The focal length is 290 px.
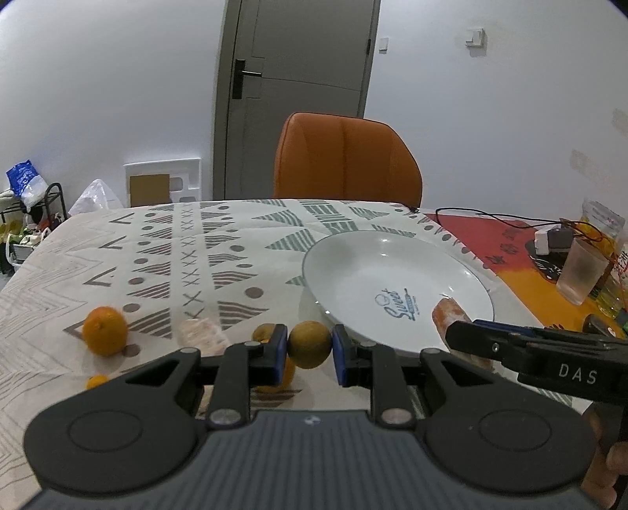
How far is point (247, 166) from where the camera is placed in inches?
64.90

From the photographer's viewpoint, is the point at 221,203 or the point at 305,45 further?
the point at 305,45

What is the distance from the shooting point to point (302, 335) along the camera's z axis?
131mm

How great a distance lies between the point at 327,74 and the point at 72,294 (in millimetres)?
1732

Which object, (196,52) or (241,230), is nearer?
(241,230)

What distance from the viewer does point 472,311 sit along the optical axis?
0.279m

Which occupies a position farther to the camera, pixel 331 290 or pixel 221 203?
pixel 221 203

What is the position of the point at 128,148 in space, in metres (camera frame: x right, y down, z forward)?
(-1.052, -0.650, 1.342)

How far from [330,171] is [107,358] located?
2.395 feet

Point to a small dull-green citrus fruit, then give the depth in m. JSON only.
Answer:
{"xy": [309, 344], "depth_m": 0.129}

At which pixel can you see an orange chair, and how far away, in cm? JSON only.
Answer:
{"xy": [345, 157], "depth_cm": 82.7}

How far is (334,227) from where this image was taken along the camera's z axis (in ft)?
1.466

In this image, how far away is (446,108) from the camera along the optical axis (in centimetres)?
104.4

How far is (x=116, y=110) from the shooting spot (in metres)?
1.197

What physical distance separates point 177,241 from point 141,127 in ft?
4.653

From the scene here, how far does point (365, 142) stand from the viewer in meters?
0.827

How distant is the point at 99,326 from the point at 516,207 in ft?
3.638

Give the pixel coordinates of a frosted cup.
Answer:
[581,275]

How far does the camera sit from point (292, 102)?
152.4cm

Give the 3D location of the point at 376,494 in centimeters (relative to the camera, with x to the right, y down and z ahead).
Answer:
(1.1, 4.0, 3.7)
